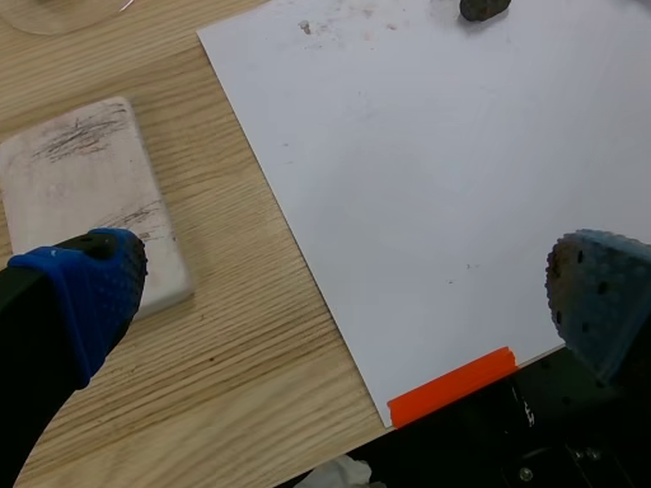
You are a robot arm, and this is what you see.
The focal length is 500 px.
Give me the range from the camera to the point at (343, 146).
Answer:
22.4 cm.
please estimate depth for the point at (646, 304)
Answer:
8.3 cm.
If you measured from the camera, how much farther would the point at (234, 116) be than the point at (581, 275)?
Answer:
13.4 cm.
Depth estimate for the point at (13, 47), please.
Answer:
25.3 cm.
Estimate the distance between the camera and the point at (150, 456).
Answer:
17.4 cm.
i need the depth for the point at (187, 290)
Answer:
18.8 cm.
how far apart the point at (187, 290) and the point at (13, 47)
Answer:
17.6 cm.
